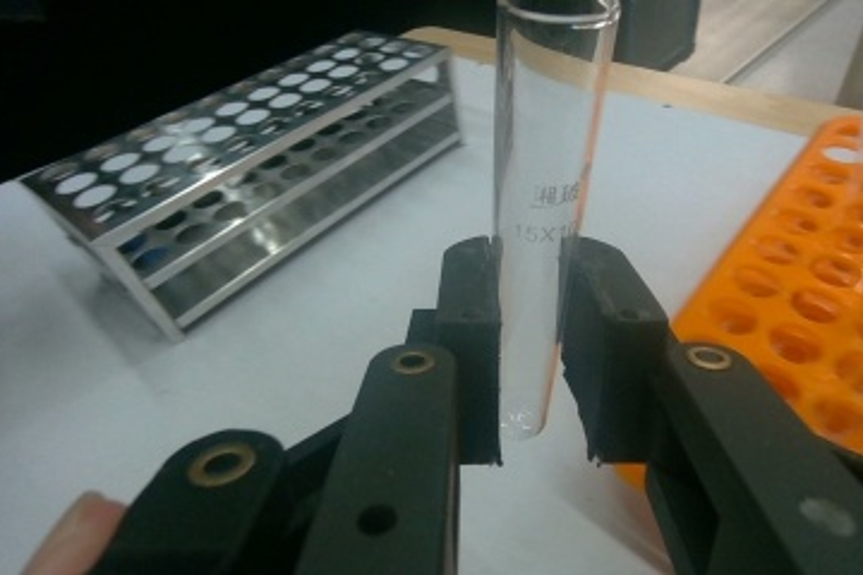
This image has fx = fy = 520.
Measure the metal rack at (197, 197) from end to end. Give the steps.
Actual size ≈ 23.9 cm
Edge pixels: (96, 260), (453, 102)
Size in the image = sqrt((453 - 96)^2 + (260 - 102)^2) = 390 px
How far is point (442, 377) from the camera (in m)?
0.07
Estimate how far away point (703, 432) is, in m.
0.06
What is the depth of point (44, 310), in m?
0.31
